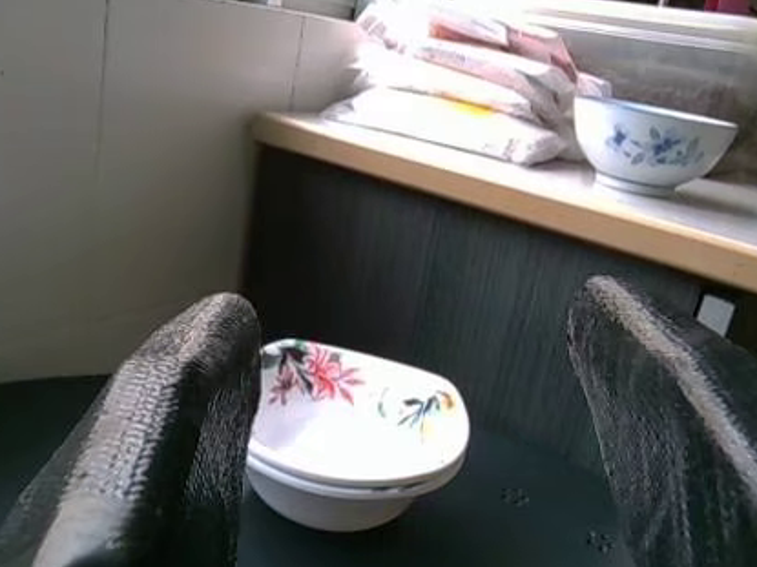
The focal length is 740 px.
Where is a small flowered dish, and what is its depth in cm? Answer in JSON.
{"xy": [351, 418], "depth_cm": 45.2}
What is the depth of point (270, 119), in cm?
63.3
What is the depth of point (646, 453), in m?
0.079
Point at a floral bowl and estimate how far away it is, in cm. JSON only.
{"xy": [642, 148], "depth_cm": 52.0}
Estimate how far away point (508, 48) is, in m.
0.629
